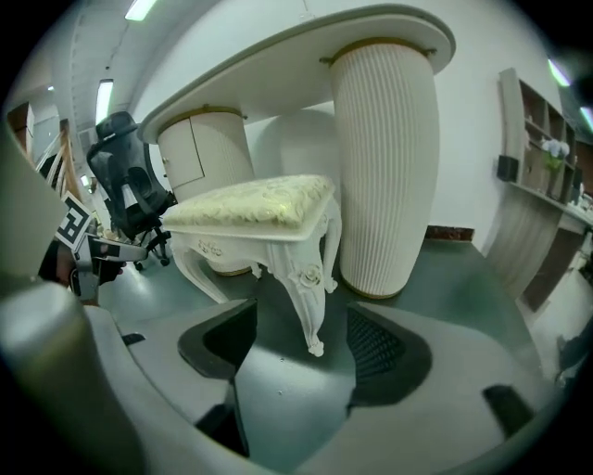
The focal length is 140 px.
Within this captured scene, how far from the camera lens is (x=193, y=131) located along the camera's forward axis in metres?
0.34

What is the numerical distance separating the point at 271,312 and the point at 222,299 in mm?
179

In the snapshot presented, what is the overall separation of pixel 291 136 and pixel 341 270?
728mm

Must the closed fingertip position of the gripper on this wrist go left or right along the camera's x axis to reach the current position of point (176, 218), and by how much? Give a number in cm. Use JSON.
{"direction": "left", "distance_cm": 21.6}

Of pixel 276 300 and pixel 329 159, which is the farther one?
pixel 329 159

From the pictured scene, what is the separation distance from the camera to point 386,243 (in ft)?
1.16

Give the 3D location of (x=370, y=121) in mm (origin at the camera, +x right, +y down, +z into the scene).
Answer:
(159, -247, 233)

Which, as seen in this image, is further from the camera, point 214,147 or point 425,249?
point 425,249

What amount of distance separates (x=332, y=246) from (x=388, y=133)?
11.98 inches

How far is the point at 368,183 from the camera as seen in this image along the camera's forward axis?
30.7cm

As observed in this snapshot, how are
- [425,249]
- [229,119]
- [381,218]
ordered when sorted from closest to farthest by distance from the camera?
1. [381,218]
2. [229,119]
3. [425,249]

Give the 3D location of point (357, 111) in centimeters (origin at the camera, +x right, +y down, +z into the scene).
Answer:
(13.6, -28.1, 24.1)

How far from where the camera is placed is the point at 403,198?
0.28 m

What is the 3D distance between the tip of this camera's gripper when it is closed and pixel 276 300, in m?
0.45

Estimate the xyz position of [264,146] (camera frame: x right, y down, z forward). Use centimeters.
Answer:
(-19.8, -54.6, 75.6)

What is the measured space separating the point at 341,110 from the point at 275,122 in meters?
0.55

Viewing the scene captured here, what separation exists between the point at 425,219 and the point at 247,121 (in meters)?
0.90

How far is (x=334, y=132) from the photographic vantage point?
0.59 metres

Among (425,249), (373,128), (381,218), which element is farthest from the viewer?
(425,249)

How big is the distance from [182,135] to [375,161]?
60.5cm

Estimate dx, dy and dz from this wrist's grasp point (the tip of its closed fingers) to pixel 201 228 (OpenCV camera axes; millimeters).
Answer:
(-145, -64, 90)

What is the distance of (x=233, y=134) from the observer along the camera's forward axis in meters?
0.44

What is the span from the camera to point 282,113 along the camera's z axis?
23.17 inches

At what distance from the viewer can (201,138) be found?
0.37m

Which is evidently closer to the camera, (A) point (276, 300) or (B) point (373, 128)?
(B) point (373, 128)

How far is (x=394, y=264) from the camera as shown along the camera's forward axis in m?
0.38

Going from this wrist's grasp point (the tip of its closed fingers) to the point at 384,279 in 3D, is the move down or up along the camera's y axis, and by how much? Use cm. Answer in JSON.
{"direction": "down", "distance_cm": 9.4}
